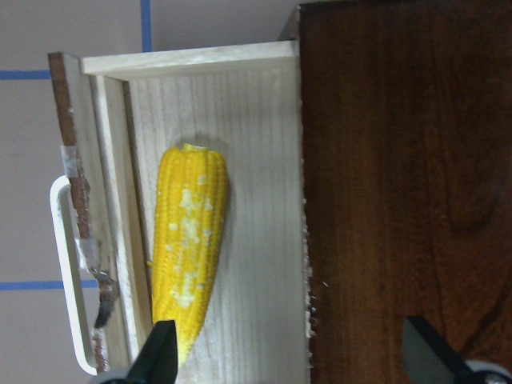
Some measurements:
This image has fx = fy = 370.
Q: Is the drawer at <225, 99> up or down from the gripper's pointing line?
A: up
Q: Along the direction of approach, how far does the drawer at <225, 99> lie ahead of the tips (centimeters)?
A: 15.1 centimetres
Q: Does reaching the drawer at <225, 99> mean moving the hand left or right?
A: left
